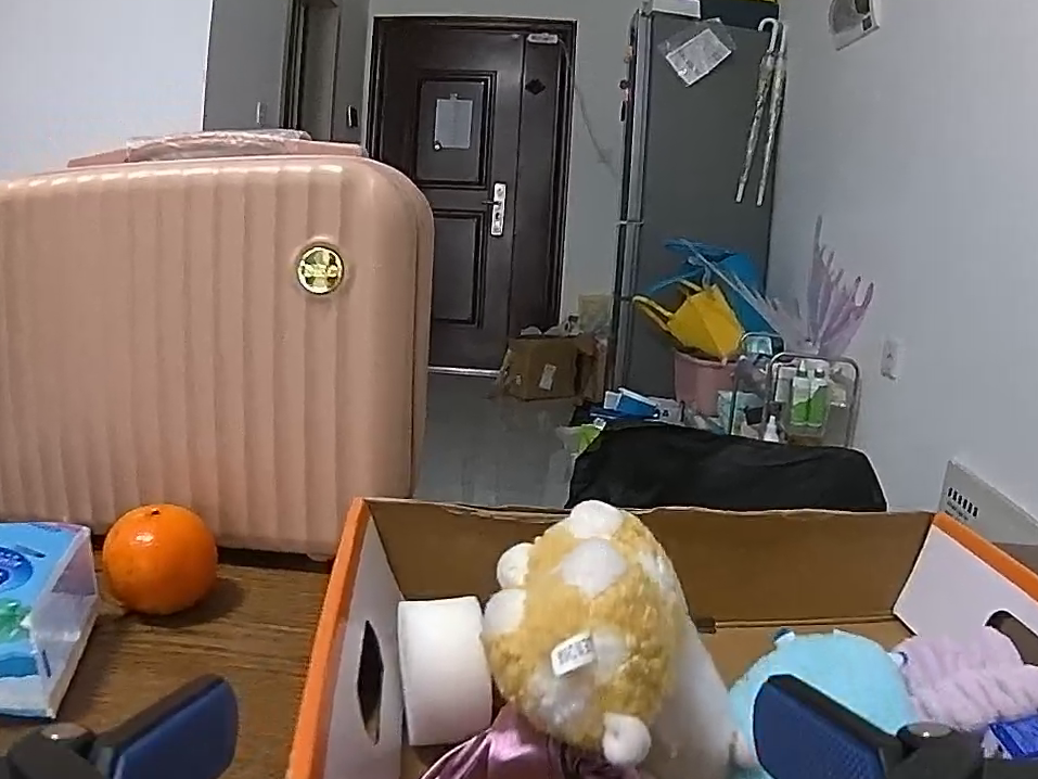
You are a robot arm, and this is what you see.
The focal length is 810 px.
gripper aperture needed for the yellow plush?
Close to 0.056 meters.
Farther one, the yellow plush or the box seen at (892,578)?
The box is farther.
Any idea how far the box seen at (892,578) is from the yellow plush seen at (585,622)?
Straight line: 0.300 meters.
